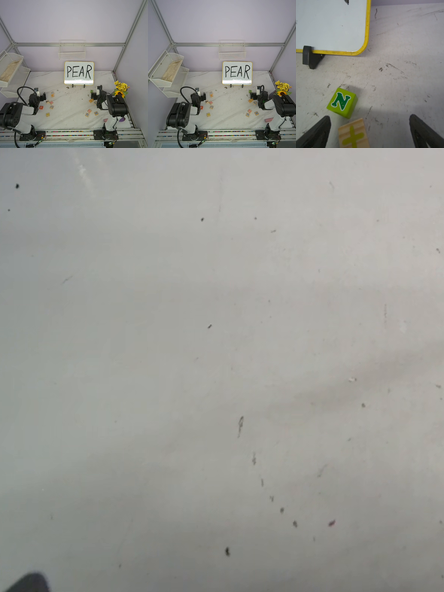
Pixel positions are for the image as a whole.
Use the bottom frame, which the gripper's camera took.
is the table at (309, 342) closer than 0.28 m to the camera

Yes.

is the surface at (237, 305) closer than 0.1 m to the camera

No.

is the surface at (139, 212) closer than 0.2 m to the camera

No.

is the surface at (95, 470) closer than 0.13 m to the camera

No.

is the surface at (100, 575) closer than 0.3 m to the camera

Yes.

